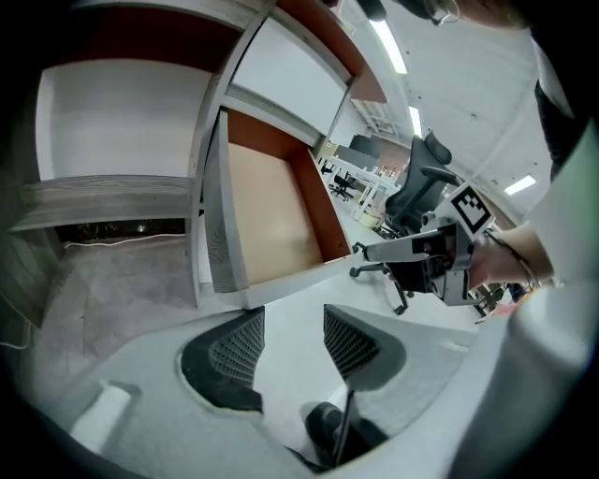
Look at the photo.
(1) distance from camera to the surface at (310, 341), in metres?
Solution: ~0.467 metres
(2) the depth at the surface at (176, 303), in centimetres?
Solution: ~36.7 centimetres
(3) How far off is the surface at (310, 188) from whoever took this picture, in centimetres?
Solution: ~26.7 centimetres
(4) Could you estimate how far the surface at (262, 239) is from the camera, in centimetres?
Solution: ~19.1 centimetres
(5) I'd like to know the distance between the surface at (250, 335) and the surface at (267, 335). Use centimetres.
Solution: ~45.1 centimetres
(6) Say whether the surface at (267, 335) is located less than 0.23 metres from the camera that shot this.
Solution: no
